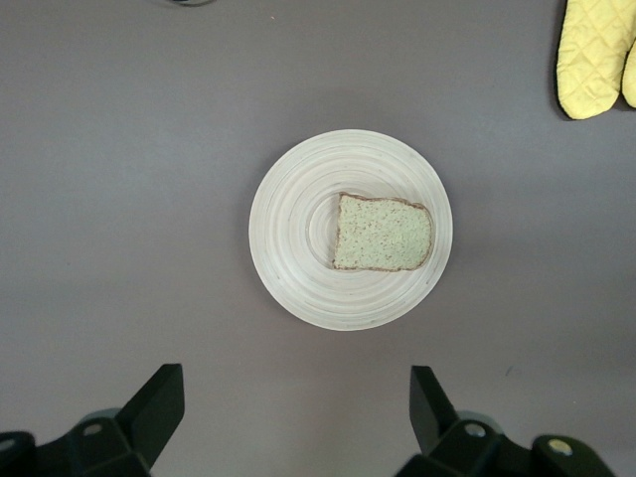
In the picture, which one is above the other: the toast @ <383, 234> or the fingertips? The toast @ <383, 234>
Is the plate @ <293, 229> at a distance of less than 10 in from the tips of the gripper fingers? No
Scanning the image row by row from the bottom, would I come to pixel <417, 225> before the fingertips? No
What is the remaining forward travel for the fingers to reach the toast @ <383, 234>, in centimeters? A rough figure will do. 42 cm
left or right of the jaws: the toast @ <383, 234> Right
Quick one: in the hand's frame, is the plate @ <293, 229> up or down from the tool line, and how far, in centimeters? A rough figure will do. Up: 5 cm
